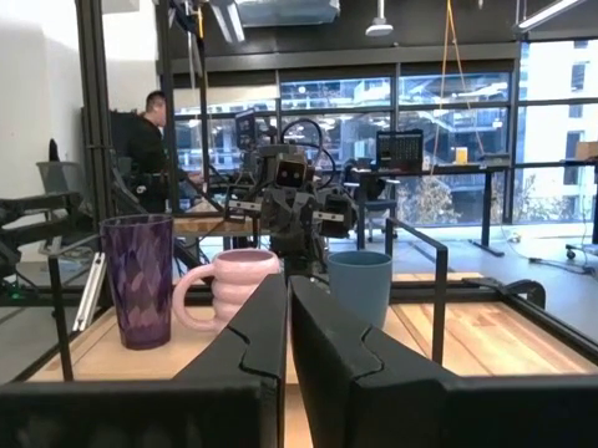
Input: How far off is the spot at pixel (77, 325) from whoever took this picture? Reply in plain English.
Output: The z-distance from the camera to the spot at pixel (77, 325) is 0.63 meters.
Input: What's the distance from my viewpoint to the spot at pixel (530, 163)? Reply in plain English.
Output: The image puts the spot at pixel (530, 163) at a depth of 4.44 meters.
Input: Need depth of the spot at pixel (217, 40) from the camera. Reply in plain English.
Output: Seen from the camera, the spot at pixel (217, 40) lies at a depth of 4.26 meters.
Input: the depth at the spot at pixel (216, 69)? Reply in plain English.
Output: The spot at pixel (216, 69) is at a depth of 4.29 meters.
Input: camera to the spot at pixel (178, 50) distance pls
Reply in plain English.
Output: The spot at pixel (178, 50) is at a depth of 3.99 meters.
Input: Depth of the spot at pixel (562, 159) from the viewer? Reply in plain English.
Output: The camera sees the spot at pixel (562, 159) at a depth of 4.24 meters.
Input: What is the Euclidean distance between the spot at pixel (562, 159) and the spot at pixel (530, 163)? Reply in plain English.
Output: A string stretched from the spot at pixel (562, 159) to the spot at pixel (530, 163) would measure 0.28 meters.
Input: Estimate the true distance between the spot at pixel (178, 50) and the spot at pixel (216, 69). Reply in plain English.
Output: Going straight from the spot at pixel (178, 50) to the spot at pixel (216, 69) covers 0.45 meters.
